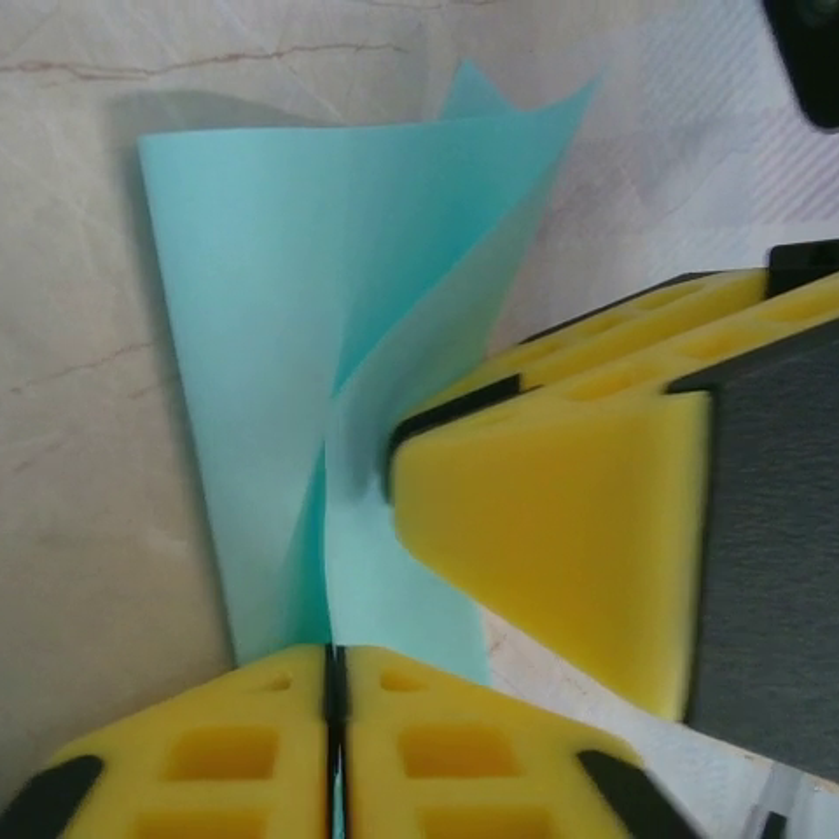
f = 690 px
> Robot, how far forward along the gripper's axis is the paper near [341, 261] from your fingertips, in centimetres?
2.5 cm
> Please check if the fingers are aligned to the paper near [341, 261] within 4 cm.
no
